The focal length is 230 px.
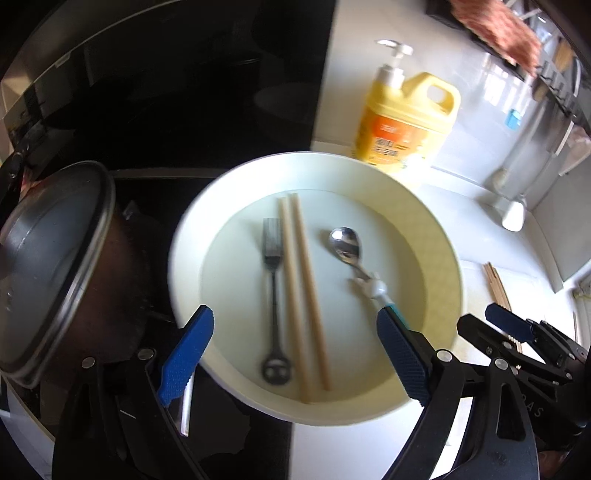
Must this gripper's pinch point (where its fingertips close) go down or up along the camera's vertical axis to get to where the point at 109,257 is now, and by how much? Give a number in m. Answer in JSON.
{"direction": "up", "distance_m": 0.029}

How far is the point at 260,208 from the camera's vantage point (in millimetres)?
281

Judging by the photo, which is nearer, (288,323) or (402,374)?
(402,374)

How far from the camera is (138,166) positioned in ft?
1.078

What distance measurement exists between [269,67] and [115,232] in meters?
0.242

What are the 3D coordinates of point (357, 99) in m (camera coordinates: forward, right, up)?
(0.303, 0.102, 0.241)

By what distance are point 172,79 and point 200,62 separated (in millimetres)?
47

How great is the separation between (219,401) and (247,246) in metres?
0.169

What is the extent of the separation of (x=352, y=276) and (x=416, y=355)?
6.90 inches

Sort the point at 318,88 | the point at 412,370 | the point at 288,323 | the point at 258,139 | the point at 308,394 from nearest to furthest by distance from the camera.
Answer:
the point at 412,370
the point at 308,394
the point at 288,323
the point at 318,88
the point at 258,139

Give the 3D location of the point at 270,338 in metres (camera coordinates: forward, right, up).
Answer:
(0.196, -0.022, -0.084)

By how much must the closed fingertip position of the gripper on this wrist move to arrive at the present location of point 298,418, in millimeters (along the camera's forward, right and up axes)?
(-16, 2, -75)

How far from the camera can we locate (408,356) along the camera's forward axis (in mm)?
72

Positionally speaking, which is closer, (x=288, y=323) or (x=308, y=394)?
(x=308, y=394)

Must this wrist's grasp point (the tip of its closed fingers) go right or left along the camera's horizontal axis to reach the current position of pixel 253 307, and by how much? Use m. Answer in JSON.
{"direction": "left", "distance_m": 0.039}

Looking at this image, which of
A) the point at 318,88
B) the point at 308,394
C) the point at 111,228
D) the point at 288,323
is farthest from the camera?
the point at 318,88

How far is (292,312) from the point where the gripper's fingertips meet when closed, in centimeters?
8.5

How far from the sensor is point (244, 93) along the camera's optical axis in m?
0.237

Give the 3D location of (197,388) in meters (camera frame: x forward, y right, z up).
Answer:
(0.178, -0.097, -0.141)

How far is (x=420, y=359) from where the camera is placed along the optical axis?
2.58 inches

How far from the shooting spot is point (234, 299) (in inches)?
8.38

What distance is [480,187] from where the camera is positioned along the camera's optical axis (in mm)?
393

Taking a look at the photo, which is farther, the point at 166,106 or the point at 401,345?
the point at 166,106

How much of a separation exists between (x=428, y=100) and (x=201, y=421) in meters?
0.470

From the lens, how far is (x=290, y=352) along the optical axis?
19.0 centimetres

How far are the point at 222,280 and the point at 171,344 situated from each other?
15.1 centimetres

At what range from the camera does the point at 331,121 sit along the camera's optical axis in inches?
13.51
